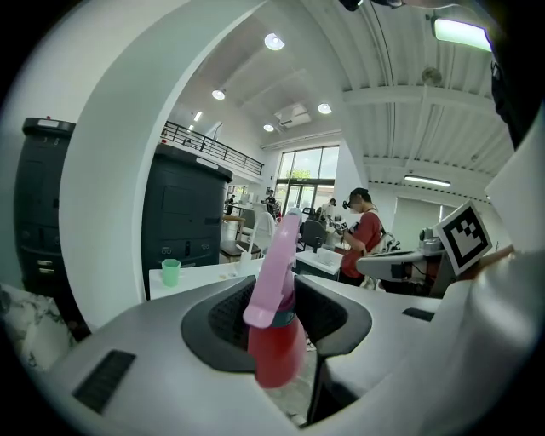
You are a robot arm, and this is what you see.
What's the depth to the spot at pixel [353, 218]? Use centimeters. I'd say 427 cm.
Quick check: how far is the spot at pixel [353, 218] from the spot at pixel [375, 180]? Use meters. About 1.56 m, straight-line.
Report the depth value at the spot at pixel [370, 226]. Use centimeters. Approximately 84 cm.
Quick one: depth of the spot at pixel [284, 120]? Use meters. Depth: 4.70 m.
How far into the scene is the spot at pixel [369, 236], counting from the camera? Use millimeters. Close to 836 mm.
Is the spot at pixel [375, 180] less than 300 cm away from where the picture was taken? no
